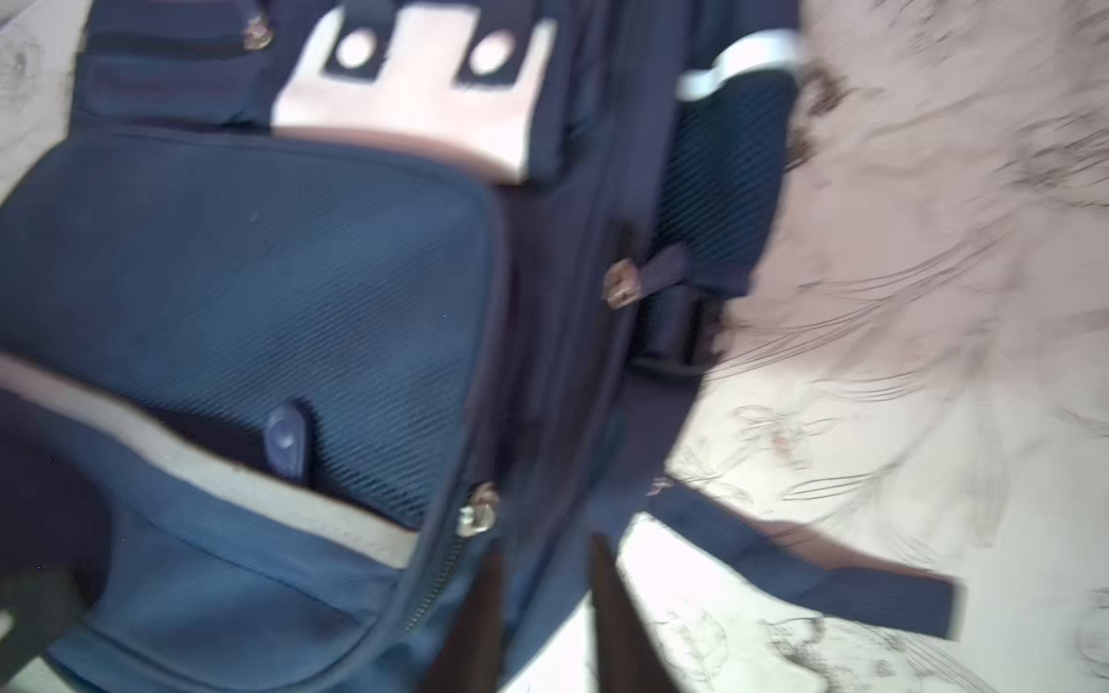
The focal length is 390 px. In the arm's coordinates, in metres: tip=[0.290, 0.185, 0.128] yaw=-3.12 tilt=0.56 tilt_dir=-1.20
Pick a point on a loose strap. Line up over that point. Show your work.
Loose strap: pixel (810, 570)
Going straight down, the gripper lands at: (593, 455)
Error right in the image ≈ 0.104 m
Error up in the image ≈ -0.046 m
Image right, in the arm's axes = (cos(yaw), sin(yaw)) = (cos(-3.12), sin(-3.12)) = (-1.000, -0.022)
Image up, in the arm's axes = (-sin(yaw), cos(yaw)) = (0.022, -1.000)
Move = error right * image right + error up * image up = 0.104 * (-1.000, -0.022) + (-0.046) * (0.022, -1.000) = (-0.105, 0.044) m
New position = tip + move = (0.290, 0.185) + (-0.105, 0.044) = (0.185, 0.229) m
Length of the move = sqrt((-0.105)^2 + 0.044^2) = 0.114 m
Lined up before the move (within 0.02 m)? 0.114 >= 0.02, so no
